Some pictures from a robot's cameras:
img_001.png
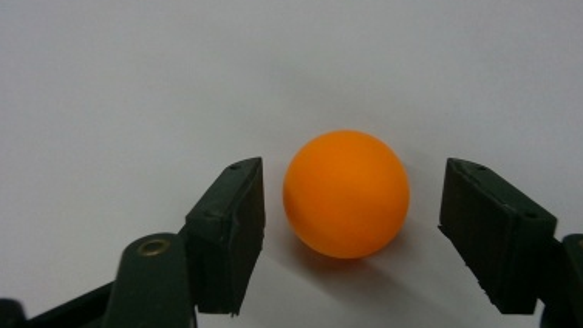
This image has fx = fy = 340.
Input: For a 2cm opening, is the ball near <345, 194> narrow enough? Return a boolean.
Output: false
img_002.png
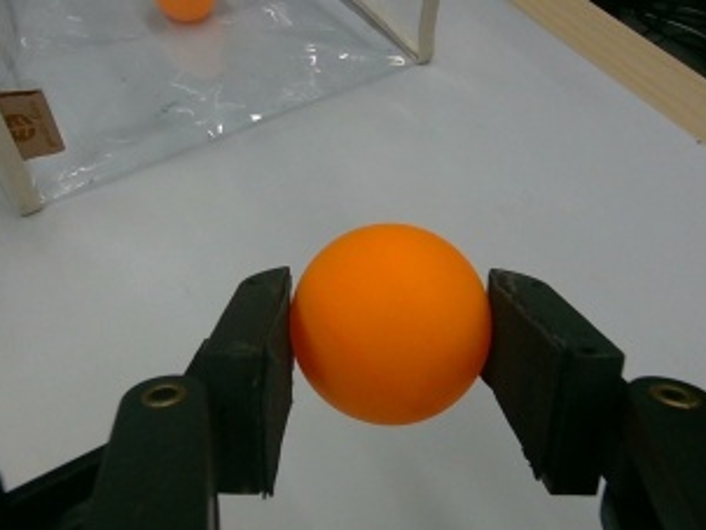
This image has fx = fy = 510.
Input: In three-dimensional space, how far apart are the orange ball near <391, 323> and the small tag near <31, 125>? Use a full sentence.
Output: Measured in 3D, the distance from the orange ball near <391, 323> to the small tag near <31, 125> is 20.5cm.
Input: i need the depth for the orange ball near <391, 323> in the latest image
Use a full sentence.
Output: Seen from the camera, the orange ball near <391, 323> in the latest image lies at a depth of 8.0cm.
